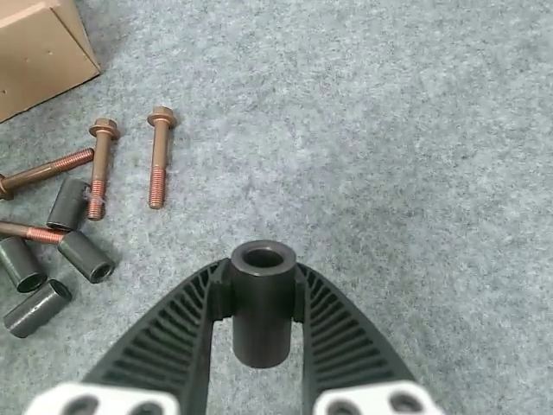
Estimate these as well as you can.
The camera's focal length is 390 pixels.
(1) Say the depth of the copper-coloured bolt seen at <162, 118>. Measure in centimeters.
Solution: 28.3
(2) What would a ruler say the dark cylindrical metal sleeve seen at <270, 341> is, lengthwise in centimeters?
Solution: 4.3
(3) Can you tell whether the dark cylindrical metal sleeve seen at <270, 341> is broader than 0.9 cm? Yes or no?
Solution: yes
(4) Distance of the dark cylindrical metal sleeve seen at <270, 341> relative to the copper-coloured bolt seen at <162, 118> in centimeters?
Solution: 20.6
